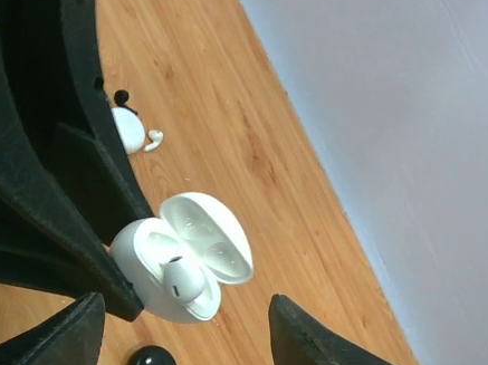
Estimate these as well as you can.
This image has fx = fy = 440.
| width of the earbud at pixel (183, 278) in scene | 1.7 centimeters |
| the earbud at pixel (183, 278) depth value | 15.5 centimeters |
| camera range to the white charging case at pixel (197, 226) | 16.4 centimeters |
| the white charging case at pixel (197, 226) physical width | 4.8 centimeters |
